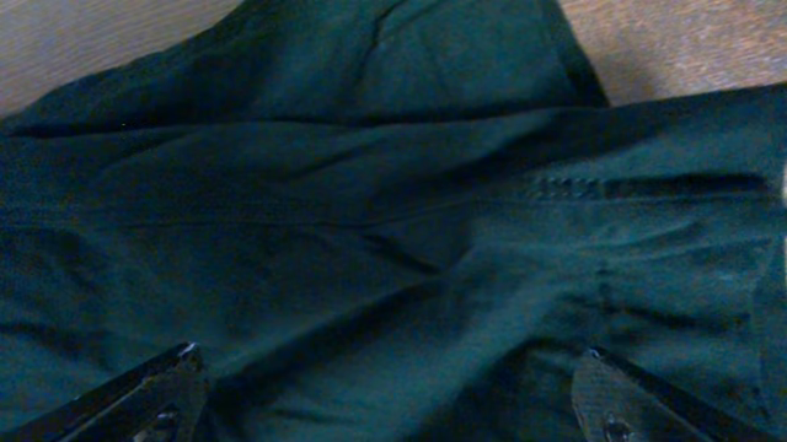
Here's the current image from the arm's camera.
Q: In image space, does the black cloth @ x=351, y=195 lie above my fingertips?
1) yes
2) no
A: 1) yes
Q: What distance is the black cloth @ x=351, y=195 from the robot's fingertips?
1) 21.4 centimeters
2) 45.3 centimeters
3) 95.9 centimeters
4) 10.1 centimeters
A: 4) 10.1 centimeters
